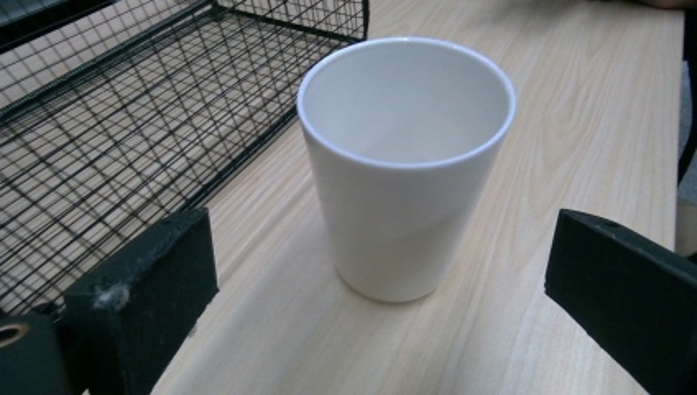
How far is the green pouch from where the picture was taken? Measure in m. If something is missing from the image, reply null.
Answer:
null
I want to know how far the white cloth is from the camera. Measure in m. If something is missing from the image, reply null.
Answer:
null
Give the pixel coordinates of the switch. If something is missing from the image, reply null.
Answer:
null
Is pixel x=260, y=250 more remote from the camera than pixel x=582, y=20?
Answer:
no
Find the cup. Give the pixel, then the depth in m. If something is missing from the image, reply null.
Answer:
x=405, y=165, 0.097 metres
